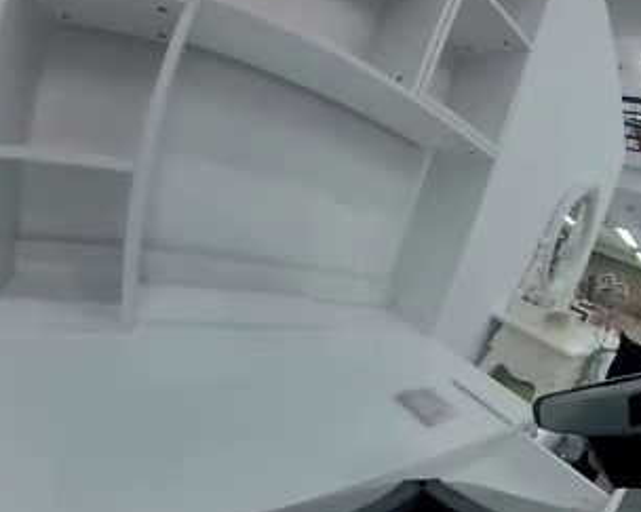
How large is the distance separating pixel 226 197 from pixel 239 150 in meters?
0.106

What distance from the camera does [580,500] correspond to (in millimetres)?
347

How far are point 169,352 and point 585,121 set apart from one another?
6.347 feet

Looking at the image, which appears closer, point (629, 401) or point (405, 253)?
point (629, 401)

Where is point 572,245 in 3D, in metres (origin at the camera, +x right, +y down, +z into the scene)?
(1.609, -0.143, 1.685)

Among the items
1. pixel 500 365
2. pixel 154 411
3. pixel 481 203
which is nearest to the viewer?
pixel 154 411

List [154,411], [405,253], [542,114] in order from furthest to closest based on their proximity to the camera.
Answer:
[542,114] → [405,253] → [154,411]

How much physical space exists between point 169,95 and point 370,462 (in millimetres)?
755

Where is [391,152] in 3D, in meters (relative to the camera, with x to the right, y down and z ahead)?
(0.187, -0.296, 0.895)

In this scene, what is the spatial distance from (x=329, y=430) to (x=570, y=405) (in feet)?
1.005

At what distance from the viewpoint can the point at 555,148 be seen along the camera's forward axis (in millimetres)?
1217

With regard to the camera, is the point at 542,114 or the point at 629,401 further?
the point at 542,114

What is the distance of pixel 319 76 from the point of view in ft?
2.149

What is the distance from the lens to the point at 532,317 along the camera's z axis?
1337 mm

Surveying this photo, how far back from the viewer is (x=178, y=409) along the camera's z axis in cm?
36.1

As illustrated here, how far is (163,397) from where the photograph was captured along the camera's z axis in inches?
14.84

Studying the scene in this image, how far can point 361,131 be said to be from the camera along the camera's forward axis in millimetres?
844

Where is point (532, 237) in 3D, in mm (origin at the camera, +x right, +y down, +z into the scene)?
(1018, -134, 1357)

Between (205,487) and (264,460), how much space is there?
0.071 m

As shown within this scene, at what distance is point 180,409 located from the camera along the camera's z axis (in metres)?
0.362

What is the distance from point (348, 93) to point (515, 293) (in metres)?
1.299

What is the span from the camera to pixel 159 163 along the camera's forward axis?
0.688 meters

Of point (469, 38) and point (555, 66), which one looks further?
point (555, 66)
